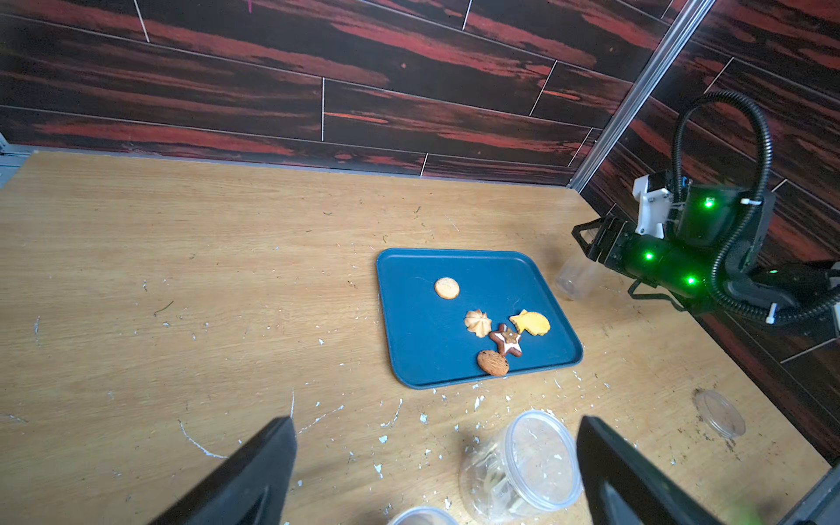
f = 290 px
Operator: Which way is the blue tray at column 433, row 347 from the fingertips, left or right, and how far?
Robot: 0.004 meters right
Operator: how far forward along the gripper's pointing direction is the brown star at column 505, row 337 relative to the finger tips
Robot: 0.271 meters
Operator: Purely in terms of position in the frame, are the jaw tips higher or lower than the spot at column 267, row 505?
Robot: Higher
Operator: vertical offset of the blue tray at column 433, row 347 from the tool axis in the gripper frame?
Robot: 0.183 meters down
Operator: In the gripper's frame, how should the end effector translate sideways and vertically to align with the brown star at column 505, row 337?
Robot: 0.109 meters right; 0.190 meters down
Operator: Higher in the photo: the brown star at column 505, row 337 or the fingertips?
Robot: The brown star at column 505, row 337
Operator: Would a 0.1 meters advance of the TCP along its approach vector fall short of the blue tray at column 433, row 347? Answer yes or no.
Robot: Yes
